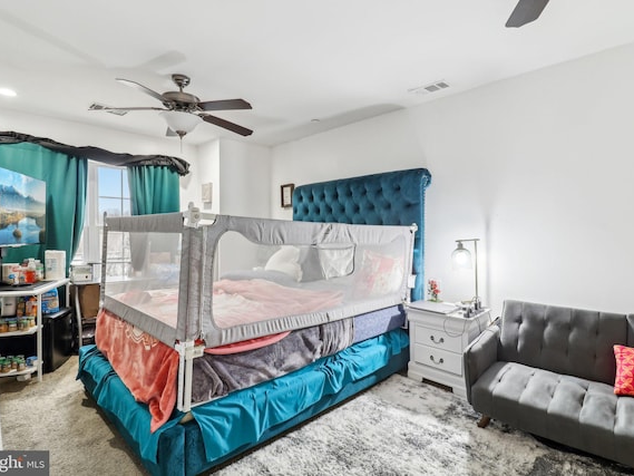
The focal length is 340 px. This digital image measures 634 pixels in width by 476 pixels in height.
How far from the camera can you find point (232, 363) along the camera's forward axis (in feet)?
6.00

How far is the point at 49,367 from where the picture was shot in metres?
3.13

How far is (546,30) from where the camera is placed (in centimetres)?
209

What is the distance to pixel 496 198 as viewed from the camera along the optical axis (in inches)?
110

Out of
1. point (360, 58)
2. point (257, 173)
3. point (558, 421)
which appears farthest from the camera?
point (257, 173)

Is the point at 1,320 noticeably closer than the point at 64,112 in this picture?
Yes

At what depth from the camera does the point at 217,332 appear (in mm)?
1772

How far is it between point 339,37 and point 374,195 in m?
1.58

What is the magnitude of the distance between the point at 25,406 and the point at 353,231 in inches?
104

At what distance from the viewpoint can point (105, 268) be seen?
2.68m

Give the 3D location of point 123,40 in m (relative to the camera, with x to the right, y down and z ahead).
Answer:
(-1.22, -1.25, 2.23)

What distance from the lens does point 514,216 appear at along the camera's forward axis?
8.84 ft

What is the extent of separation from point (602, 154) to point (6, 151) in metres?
5.12

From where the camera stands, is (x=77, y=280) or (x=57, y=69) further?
(x=77, y=280)

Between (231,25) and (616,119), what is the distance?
2575 mm

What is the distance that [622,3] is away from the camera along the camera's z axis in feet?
5.96

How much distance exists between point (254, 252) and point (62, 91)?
2.48 m

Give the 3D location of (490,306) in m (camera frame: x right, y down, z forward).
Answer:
(1.47, 0.57, 2.84)

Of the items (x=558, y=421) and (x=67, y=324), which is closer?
(x=558, y=421)

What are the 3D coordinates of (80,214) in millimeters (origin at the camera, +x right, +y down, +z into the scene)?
(-2597, -258, 3895)

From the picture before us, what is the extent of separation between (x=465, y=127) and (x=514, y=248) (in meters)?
1.11

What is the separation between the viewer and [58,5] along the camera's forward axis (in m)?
1.90

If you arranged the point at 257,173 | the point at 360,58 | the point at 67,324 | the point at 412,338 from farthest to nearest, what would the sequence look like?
the point at 257,173, the point at 67,324, the point at 412,338, the point at 360,58
